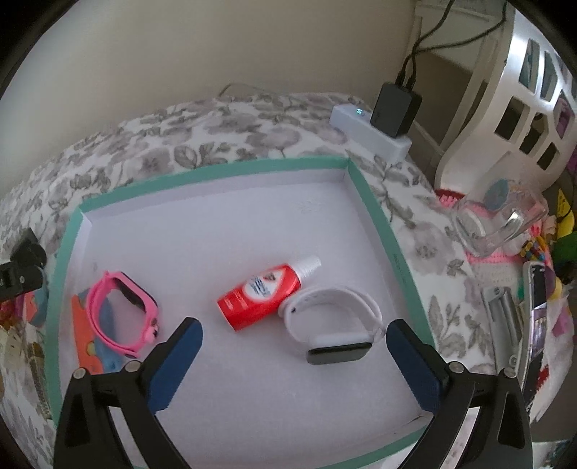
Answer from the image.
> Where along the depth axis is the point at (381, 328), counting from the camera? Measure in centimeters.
About 11.3 cm.
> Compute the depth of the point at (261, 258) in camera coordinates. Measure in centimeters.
About 16.2 cm.
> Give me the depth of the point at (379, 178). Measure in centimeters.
About 22.4 cm.
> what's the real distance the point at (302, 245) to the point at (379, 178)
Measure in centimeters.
About 13.1 cm.
